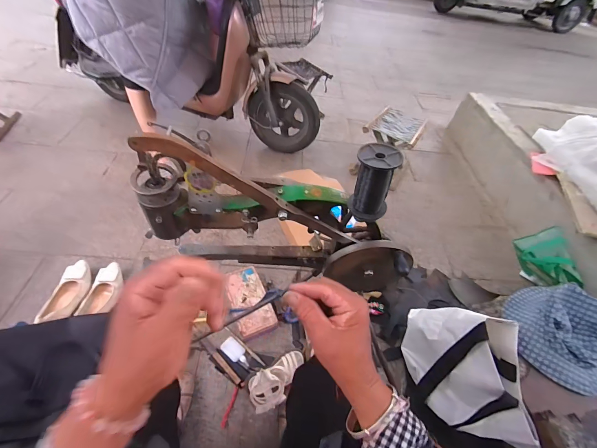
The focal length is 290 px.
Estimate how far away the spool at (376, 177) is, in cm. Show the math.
Endpoints: (385, 143), (358, 220)
True size ≈ 11.5 cm
Size in the image = √((385 − 358)² + (220 − 143)²) = 82 px
Distance = focal length × true size / size in the image = 290 × 11.5 / 82 = 40.7 cm
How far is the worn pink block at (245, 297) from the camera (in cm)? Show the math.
Endpoints: (233, 271), (260, 335)
True size ≈ 22.3 cm
Size in the image = √((260 − 233)² + (335 − 271)²) = 69 px
Distance = focal length × true size / size in the image = 290 × 22.3 / 69 = 93.7 cm
